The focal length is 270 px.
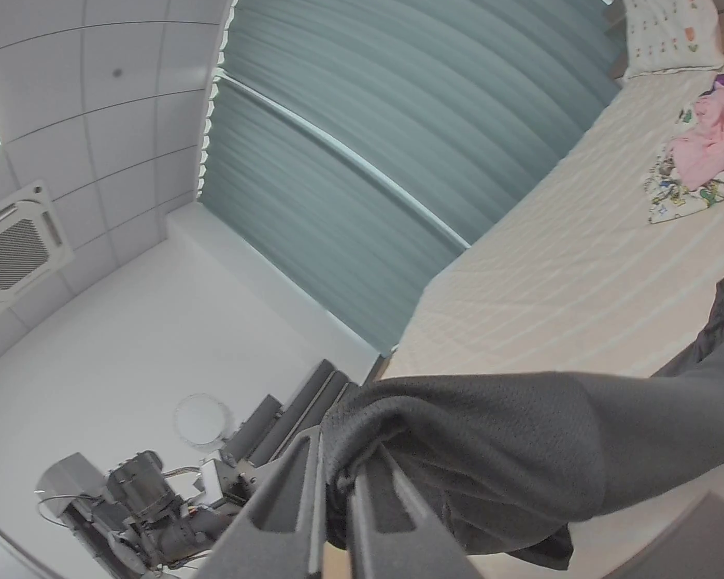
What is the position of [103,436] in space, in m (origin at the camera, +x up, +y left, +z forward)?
(-1.311, 2.217, 1.507)

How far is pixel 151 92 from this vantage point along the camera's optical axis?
4.613 ft

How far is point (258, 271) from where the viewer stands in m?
2.77

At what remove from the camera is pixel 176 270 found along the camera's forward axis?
2.59 meters

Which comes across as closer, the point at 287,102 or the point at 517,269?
the point at 517,269

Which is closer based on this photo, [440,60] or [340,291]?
[440,60]

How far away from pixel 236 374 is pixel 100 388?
134.7cm

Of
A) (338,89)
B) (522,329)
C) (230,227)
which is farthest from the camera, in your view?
(230,227)

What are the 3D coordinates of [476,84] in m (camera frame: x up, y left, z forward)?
(1.169, -0.691, 1.272)

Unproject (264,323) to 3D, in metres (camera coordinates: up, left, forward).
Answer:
(-0.373, 1.040, 2.743)

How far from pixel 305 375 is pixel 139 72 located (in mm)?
3058

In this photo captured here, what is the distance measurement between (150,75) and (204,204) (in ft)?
5.57

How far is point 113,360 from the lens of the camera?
72.70 inches

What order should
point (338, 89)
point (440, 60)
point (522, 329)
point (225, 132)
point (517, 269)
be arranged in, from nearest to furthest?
point (522, 329), point (517, 269), point (440, 60), point (338, 89), point (225, 132)

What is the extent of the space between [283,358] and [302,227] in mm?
1342

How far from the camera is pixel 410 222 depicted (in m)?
1.97

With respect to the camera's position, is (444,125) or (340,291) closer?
(444,125)

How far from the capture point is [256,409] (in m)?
2.02

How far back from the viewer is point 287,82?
166.4 cm

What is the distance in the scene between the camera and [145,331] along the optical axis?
2.13 metres

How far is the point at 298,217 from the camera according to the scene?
7.804 ft

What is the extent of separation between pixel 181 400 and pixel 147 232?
6.238 feet

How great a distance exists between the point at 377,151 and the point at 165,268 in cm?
255.0
